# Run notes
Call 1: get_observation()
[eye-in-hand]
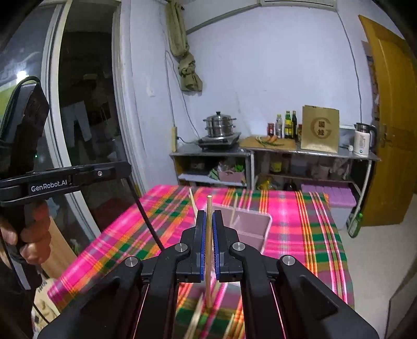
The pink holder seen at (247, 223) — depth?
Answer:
0.32m
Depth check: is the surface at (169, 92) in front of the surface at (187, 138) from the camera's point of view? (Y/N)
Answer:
Y
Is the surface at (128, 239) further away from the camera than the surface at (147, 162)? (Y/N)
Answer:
N
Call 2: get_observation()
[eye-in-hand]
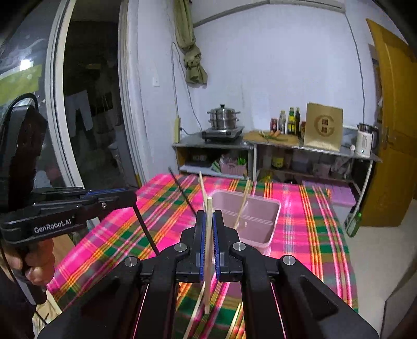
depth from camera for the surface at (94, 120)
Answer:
2.35m
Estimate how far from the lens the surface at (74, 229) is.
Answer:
0.08m
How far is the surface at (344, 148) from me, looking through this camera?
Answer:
0.93m
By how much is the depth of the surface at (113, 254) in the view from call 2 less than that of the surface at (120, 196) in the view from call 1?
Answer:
1.80m
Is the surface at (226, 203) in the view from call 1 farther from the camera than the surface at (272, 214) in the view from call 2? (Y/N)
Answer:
Y
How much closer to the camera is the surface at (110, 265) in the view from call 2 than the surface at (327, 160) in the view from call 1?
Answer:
0.86m
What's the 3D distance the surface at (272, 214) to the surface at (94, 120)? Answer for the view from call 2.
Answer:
3.22m
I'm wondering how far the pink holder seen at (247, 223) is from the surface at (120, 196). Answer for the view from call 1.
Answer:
2.31m
